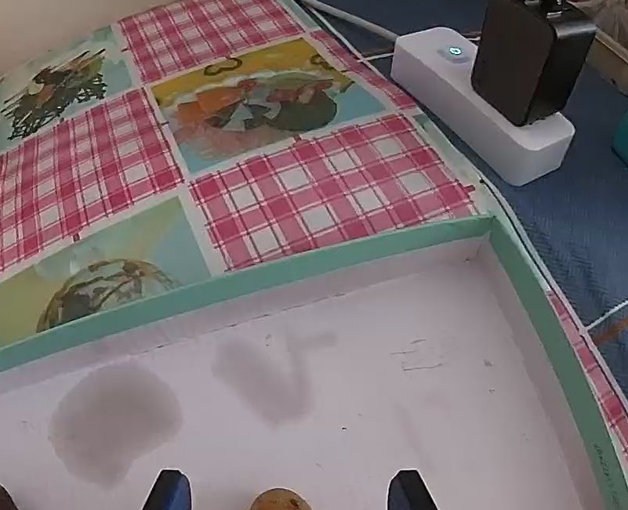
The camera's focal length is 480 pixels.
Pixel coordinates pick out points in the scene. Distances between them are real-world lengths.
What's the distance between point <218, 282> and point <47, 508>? ~118 millimetres.
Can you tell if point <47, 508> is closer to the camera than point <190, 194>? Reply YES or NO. YES.
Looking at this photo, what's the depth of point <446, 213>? ~226 millimetres.
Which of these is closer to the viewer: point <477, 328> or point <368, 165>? Point <477, 328>.
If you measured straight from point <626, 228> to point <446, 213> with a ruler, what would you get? ~112 millimetres.
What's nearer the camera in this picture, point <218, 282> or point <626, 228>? Point <218, 282>.
